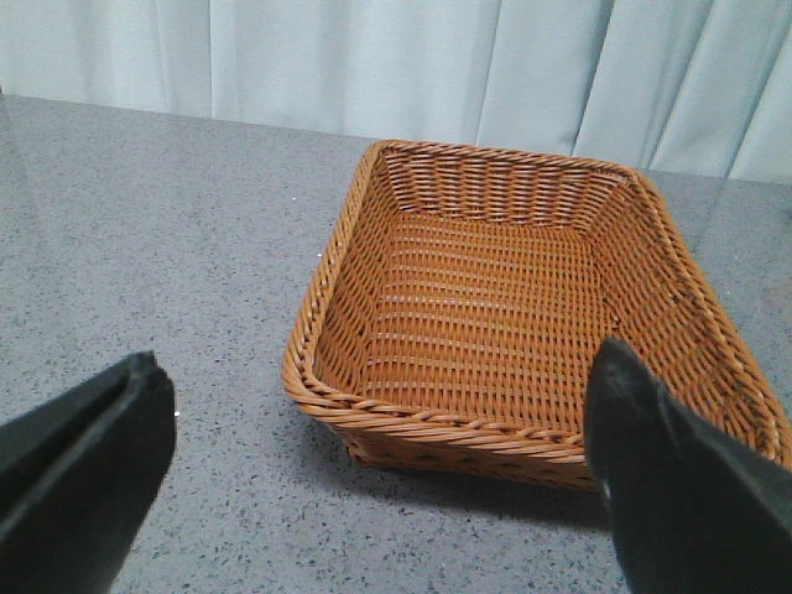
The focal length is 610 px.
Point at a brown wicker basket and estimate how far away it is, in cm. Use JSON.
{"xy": [495, 298], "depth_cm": 44.7}
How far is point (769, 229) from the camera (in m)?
0.61
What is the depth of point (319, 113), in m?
0.72
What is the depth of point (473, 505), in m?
0.31
